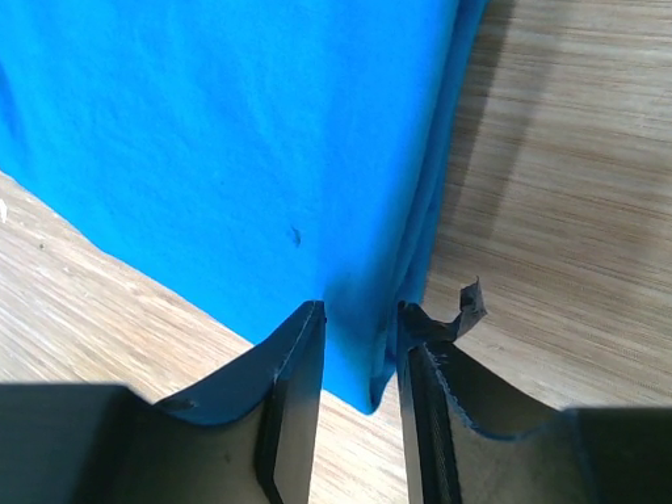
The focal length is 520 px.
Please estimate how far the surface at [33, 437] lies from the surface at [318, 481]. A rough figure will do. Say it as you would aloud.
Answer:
Eight inches
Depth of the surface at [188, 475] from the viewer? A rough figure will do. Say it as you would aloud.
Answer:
Two inches
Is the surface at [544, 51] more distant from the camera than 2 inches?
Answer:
Yes
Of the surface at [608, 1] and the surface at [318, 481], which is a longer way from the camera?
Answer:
The surface at [318, 481]
